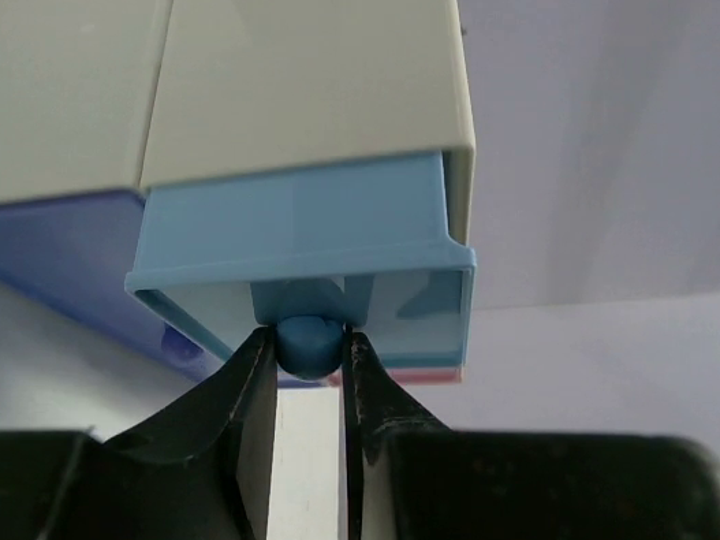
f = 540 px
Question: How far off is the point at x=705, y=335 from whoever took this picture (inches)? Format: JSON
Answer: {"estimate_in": 31.8}

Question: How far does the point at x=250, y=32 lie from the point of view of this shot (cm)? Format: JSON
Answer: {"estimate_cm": 15.2}

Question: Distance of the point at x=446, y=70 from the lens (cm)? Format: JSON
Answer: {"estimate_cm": 13.6}

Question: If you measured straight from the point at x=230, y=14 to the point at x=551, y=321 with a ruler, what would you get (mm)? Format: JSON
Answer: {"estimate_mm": 792}

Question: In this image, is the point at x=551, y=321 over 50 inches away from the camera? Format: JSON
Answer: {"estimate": false}

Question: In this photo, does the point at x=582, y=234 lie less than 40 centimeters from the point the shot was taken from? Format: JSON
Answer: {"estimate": false}

